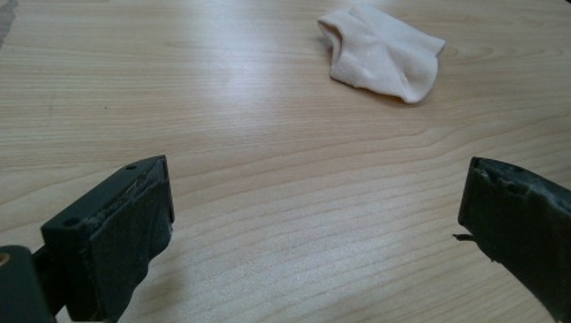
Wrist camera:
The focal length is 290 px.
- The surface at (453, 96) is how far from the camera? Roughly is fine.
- That's 221 millimeters.
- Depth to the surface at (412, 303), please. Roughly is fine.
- Roughly 116 millimeters from the viewpoint.
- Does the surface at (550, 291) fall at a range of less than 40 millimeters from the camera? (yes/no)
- no
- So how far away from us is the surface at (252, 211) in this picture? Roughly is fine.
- It's roughly 126 millimeters from the lens.
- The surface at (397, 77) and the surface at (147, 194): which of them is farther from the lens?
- Probably the surface at (397, 77).
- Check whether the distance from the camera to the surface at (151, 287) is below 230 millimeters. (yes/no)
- yes
